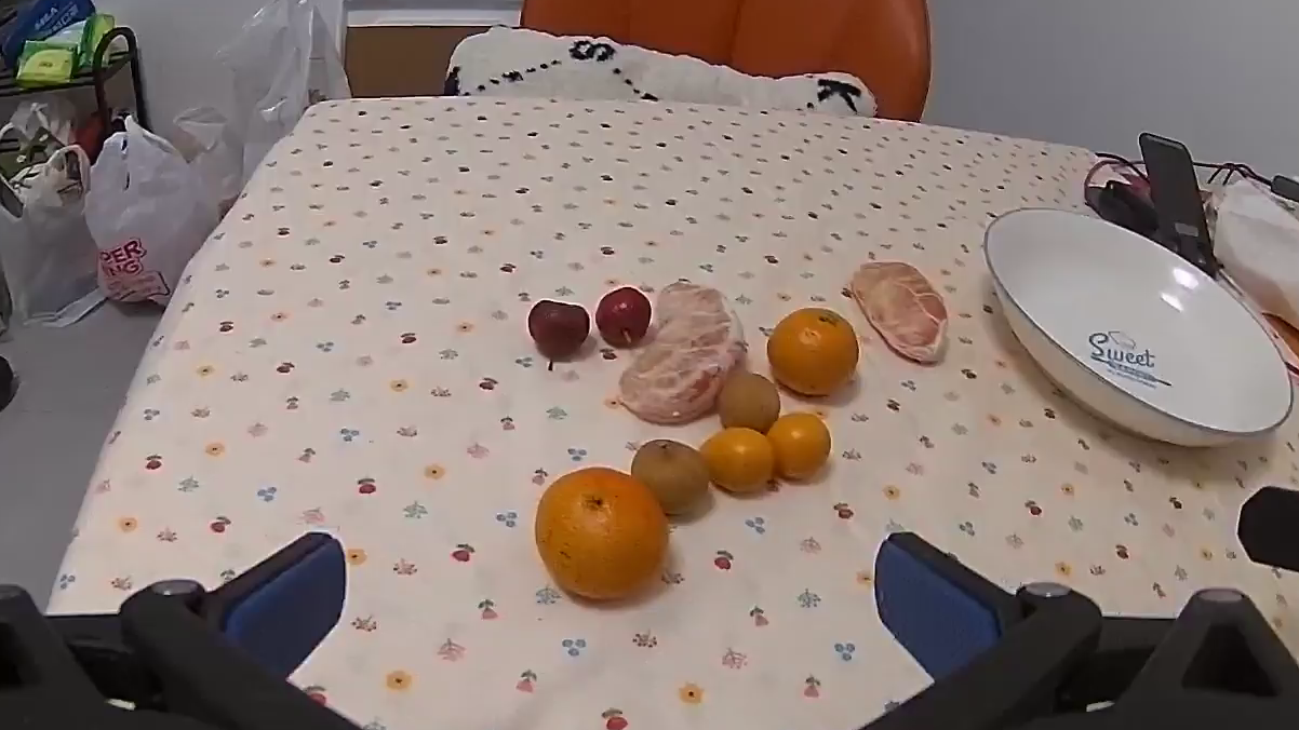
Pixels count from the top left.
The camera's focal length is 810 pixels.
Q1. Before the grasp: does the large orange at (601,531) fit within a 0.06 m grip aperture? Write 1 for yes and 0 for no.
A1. 1

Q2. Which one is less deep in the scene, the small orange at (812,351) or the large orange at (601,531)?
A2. The large orange

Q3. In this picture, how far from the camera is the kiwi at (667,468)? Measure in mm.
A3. 275 mm

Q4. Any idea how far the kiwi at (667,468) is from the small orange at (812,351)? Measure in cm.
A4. 9.2 cm

